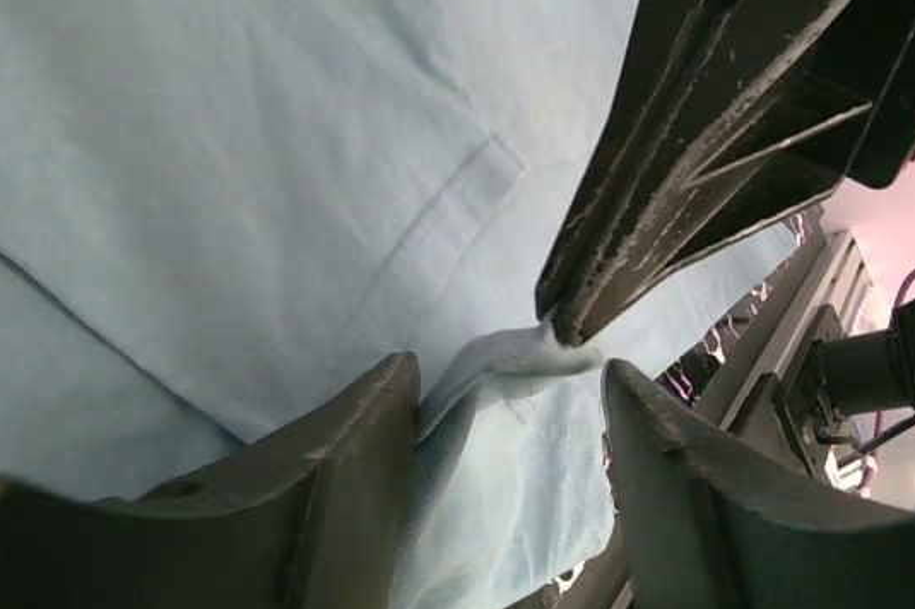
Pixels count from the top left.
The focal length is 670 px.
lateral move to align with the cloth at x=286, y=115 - left 80 mm
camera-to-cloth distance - 233 mm
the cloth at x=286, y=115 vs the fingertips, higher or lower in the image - higher
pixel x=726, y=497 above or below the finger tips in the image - below
